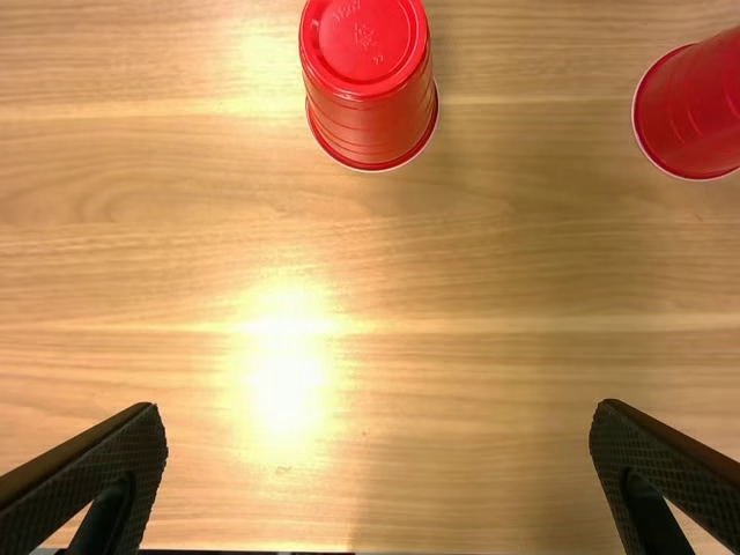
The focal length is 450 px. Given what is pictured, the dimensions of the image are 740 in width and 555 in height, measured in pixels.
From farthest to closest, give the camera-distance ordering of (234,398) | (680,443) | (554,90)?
(234,398) → (554,90) → (680,443)

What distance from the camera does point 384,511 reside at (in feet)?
1.134

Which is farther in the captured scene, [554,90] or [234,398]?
[234,398]

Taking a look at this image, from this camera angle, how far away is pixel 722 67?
0.249 metres

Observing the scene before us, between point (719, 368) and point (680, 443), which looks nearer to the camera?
point (680, 443)

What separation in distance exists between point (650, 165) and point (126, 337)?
407 mm

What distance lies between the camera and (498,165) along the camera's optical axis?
0.325 meters

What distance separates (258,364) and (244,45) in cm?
23.4

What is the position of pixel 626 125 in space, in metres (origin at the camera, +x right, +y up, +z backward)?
(0.180, 0.107, -0.320)

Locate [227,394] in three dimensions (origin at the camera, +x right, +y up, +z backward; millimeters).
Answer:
(-111, -91, -342)

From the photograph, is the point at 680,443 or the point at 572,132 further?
the point at 572,132

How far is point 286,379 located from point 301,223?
11.7cm

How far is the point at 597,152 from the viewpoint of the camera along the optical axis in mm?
322

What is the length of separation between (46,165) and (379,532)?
0.375 m

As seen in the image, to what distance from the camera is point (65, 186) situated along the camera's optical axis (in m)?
0.334

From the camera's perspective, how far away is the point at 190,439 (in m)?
0.346

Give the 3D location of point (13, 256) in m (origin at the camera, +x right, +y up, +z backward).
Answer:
(-0.273, 0.015, -0.339)

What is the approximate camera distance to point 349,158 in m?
0.321

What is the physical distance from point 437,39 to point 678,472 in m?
0.322

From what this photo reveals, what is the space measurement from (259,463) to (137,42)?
32.6cm

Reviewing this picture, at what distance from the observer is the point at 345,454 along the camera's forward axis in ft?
1.126

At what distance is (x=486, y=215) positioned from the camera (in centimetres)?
32.7

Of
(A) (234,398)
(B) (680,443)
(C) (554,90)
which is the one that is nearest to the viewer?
(B) (680,443)
